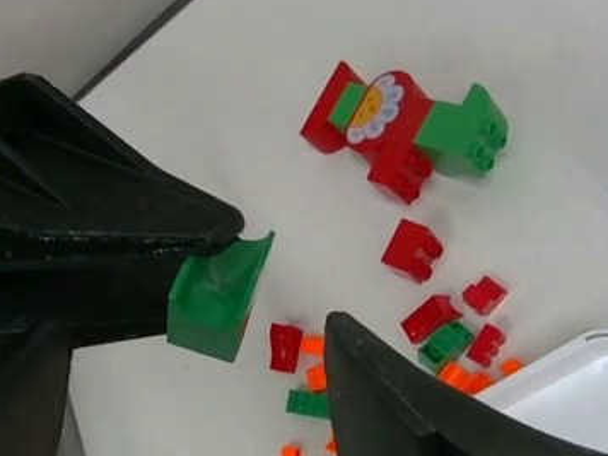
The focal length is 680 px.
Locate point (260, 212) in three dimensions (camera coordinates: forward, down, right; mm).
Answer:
(532, -12, -35)

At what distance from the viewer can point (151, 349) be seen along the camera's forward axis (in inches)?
21.10

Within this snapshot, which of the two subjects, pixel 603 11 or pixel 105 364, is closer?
pixel 603 11

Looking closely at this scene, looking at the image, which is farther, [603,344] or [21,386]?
[603,344]

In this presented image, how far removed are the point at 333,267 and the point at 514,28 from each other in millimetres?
207

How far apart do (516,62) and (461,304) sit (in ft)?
0.561

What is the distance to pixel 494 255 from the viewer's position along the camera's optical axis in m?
0.439

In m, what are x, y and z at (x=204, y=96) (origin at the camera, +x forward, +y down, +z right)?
(0.607, -0.119, -0.091)

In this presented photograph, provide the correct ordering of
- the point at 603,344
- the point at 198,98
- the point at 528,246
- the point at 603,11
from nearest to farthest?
the point at 603,344 < the point at 528,246 < the point at 603,11 < the point at 198,98

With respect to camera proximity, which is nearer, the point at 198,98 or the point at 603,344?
the point at 603,344

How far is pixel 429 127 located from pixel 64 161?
0.306 meters

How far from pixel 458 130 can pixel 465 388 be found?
15.4cm

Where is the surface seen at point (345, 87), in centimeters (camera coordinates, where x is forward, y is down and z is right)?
(49.2, -10.0, 2.9)

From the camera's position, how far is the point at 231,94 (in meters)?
0.592

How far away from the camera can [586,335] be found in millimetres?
358

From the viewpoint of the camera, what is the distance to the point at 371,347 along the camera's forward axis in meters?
0.120

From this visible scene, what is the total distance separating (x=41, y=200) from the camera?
150mm

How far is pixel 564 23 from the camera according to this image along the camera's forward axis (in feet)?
1.548

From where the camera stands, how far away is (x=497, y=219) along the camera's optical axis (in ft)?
1.461

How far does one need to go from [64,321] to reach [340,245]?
1.186ft

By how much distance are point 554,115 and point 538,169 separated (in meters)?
0.038

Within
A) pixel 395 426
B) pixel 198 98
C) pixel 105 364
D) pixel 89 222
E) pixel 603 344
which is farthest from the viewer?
pixel 198 98

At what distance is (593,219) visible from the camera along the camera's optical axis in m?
0.420
